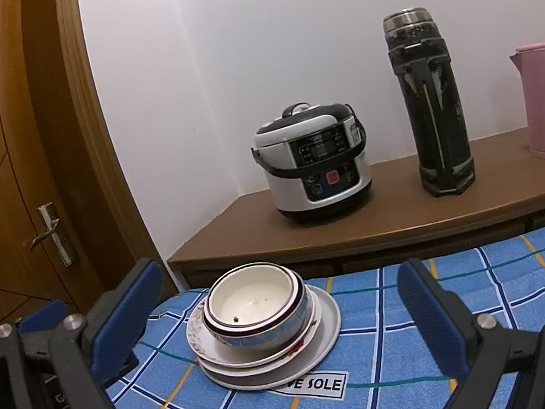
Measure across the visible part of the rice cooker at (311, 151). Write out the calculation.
Physical span: about 21.9 cm
Edges: (293, 105), (336, 213)
Span in the image = sqrt((336 - 293)^2 + (213 - 105)^2) = 116 px
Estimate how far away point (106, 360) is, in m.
0.06
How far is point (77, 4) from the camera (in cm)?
43.4
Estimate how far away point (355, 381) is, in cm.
23.2
